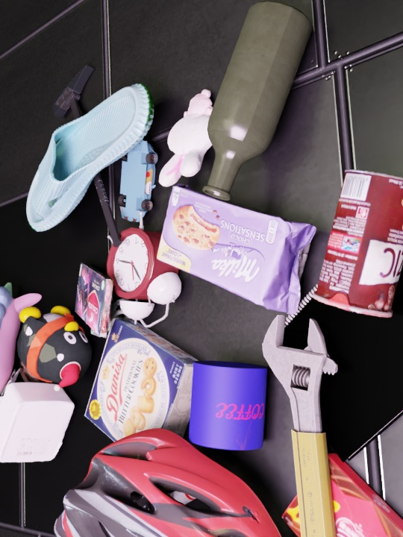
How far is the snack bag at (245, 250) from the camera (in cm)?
76.1
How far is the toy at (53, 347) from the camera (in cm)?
96.1
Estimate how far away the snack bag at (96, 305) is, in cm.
92.3
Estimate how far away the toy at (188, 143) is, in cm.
83.5
